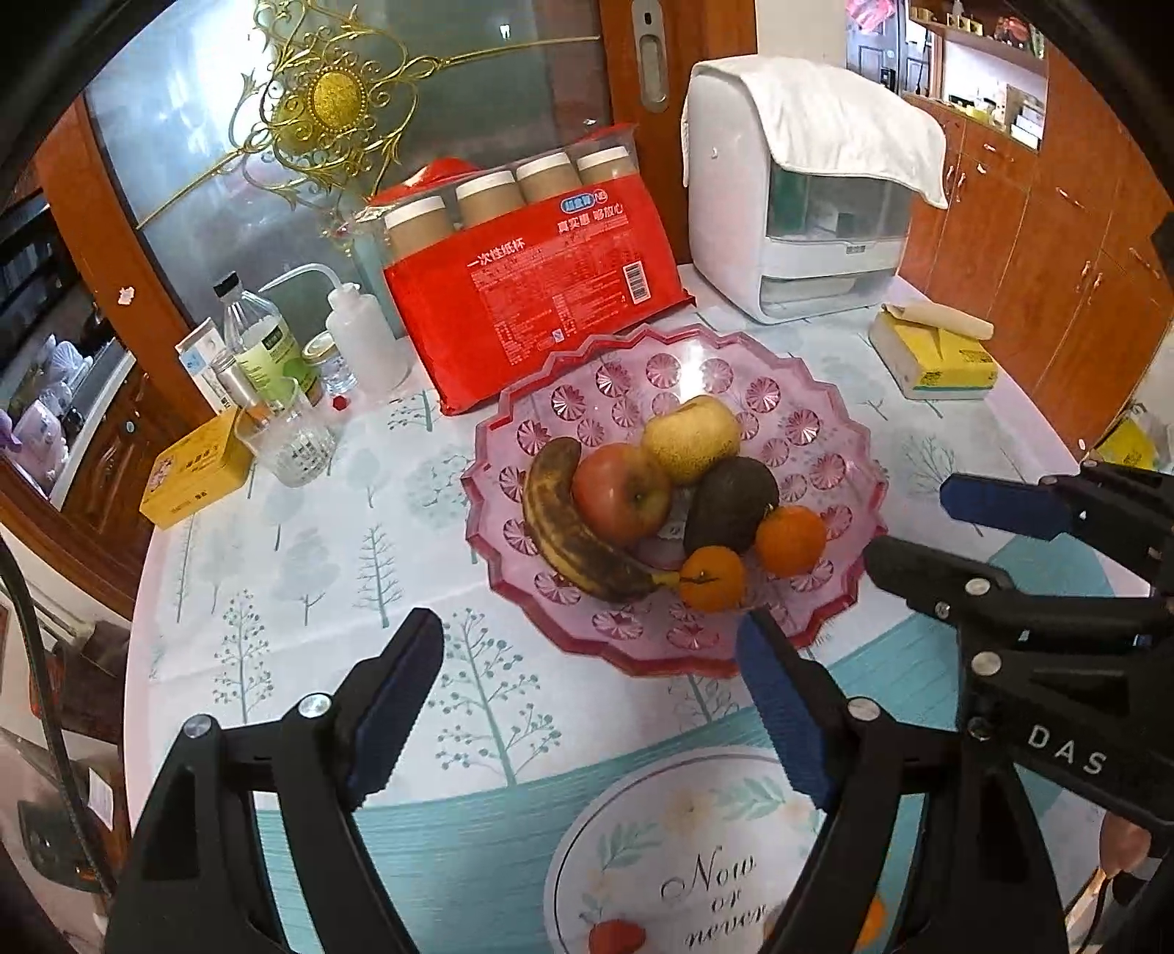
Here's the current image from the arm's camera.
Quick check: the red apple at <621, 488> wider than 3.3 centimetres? yes
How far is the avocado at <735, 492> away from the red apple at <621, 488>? roughly 7.2 centimetres
